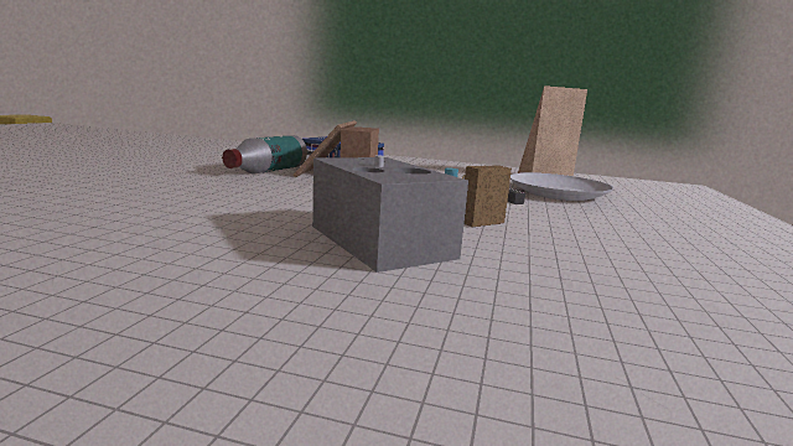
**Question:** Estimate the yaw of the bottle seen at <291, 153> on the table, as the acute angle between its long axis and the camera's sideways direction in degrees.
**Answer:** 64

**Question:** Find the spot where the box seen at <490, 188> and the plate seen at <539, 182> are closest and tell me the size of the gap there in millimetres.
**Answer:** 166

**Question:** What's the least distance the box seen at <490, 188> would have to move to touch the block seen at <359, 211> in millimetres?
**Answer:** 83

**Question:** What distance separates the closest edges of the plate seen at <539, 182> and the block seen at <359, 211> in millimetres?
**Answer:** 287

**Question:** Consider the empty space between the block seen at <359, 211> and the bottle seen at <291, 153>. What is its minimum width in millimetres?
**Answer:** 289

